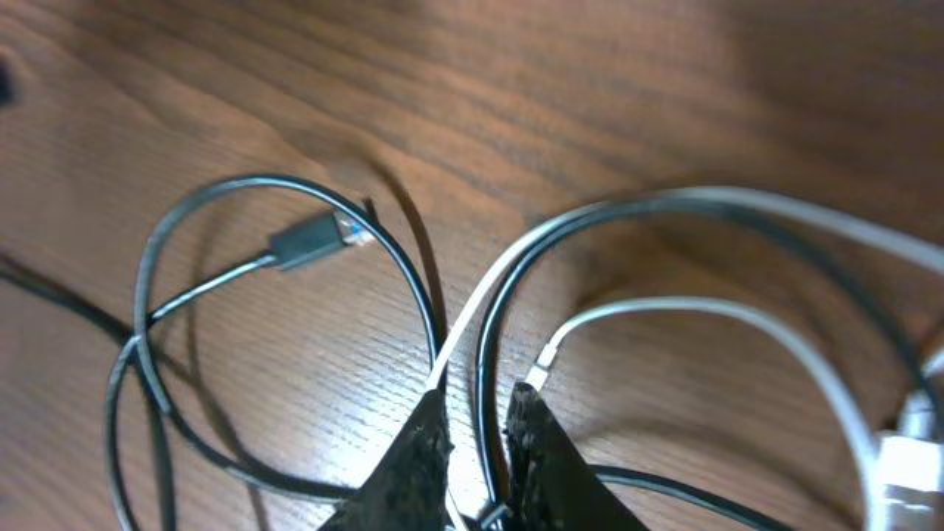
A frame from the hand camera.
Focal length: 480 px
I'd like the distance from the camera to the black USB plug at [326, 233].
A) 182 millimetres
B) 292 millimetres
A) 182 millimetres
